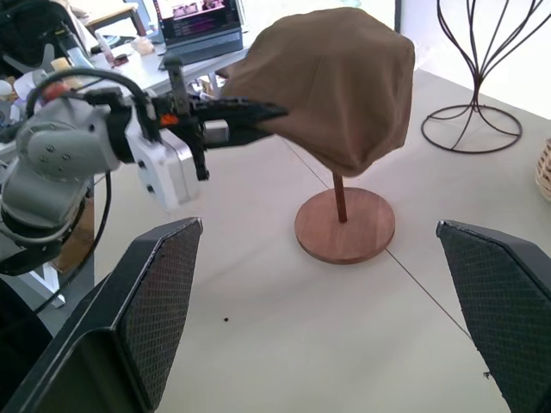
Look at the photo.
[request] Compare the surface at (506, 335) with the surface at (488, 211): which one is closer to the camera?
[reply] surface at (506, 335)
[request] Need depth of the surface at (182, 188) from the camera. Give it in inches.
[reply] 9.7
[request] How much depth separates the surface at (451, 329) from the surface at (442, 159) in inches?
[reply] 8.0
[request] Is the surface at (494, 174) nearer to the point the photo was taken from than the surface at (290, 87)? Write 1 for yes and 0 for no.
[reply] 0
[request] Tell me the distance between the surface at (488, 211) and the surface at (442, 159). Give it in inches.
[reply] 5.1
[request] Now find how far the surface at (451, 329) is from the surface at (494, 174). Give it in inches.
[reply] 11.0
